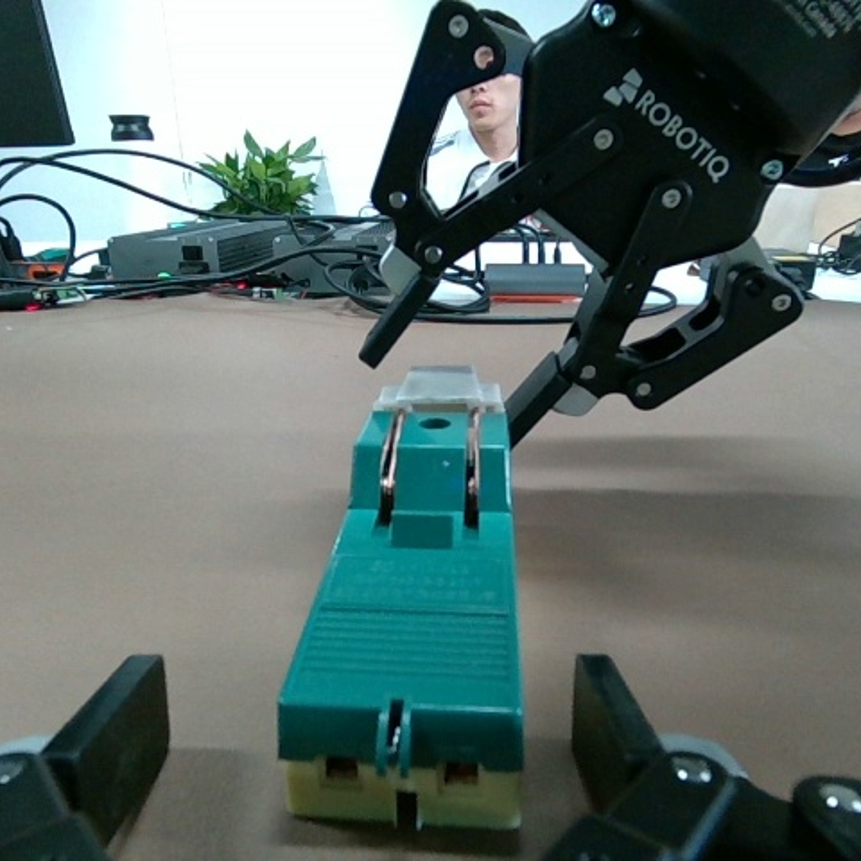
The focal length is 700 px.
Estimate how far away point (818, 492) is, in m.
0.26
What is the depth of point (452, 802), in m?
0.13
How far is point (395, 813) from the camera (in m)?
0.13
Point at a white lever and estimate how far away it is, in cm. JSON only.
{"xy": [438, 388], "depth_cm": 21.8}
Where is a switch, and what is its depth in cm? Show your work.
Position in the image: (408, 626)
Edges: (314, 599), (517, 599)
Apparent span = 517 - 314 = 203 px
Physical span ≈ 4.3 cm
Distance from the camera = focal length × physical span / apparent span = 700 × 4.3 / 203 = 14.8 cm
